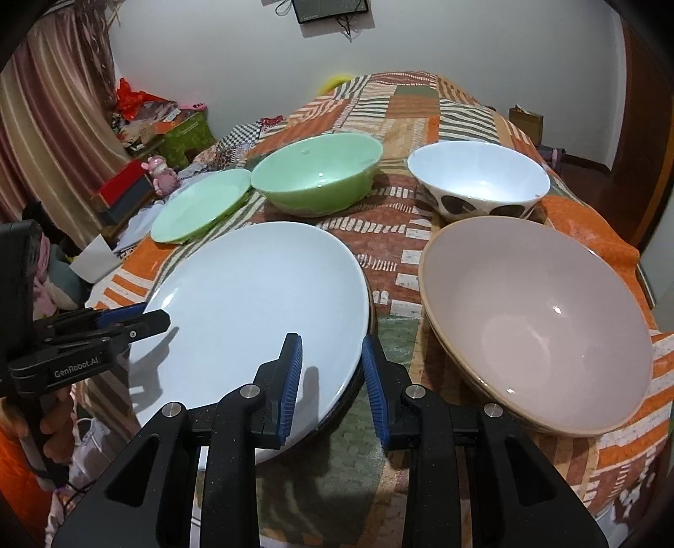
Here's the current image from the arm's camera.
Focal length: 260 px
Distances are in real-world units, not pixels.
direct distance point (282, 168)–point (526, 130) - 57.2 inches
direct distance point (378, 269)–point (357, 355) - 3.2 inches
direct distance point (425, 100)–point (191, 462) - 26.3 inches
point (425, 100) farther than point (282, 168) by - 6.4 inches
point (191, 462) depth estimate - 2.2 inches
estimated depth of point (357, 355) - 4.7 inches
